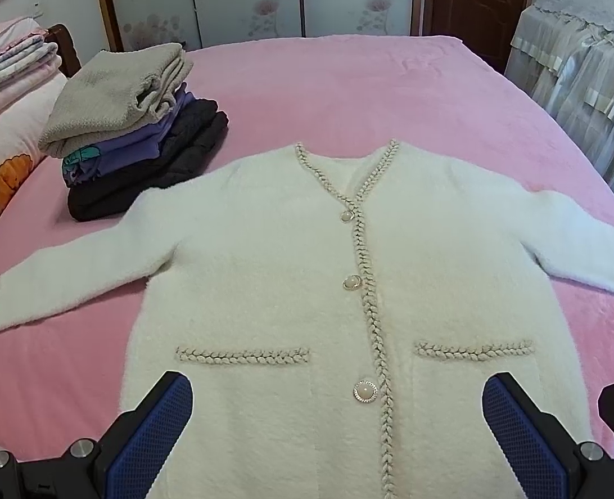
the surface at 88,102 distance to camera ... 0.491 meters.
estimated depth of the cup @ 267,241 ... Not in the image.
farther of the surface at 392,470 and the surface at 603,126 ... The surface at 603,126.
pixel of the pink bed ... 335,88
